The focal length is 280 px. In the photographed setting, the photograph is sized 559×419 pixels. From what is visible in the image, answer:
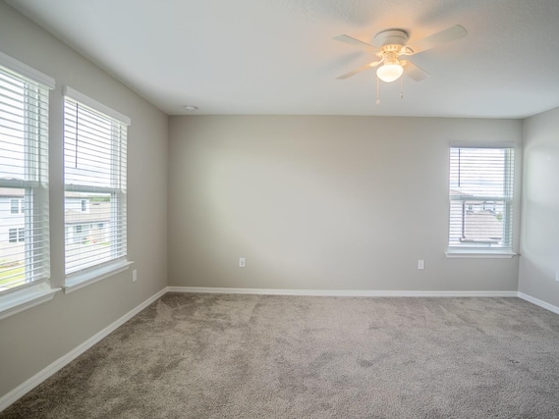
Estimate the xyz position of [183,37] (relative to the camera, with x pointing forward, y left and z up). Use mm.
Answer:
(2051, 696, 1247)

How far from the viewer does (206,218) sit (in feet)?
12.9

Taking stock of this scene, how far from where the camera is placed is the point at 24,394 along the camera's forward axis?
1.86m

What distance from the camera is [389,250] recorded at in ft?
12.6

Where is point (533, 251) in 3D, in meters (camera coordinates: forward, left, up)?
(3.58, -3.33, -0.55)

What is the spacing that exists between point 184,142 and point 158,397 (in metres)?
3.05

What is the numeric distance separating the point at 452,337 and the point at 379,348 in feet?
2.68

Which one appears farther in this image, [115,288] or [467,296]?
[467,296]

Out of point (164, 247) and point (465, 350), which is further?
point (164, 247)

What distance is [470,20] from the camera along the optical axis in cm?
175

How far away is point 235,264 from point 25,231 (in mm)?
2359

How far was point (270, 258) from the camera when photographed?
3905 millimetres

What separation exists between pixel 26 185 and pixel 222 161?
2.23m

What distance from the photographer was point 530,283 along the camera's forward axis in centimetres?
364

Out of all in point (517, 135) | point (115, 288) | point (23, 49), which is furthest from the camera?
point (517, 135)

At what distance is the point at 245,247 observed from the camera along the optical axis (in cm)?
392

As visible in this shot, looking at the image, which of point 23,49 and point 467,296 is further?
point 467,296

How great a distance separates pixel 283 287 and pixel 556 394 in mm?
2751

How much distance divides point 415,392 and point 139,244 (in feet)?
9.99

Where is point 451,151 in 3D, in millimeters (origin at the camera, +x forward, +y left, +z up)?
(3819, -2387, 803)

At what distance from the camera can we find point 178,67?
2514 mm

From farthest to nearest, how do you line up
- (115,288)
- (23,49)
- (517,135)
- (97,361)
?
(517,135)
(115,288)
(97,361)
(23,49)

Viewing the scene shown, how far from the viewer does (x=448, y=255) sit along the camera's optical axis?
12.5 ft
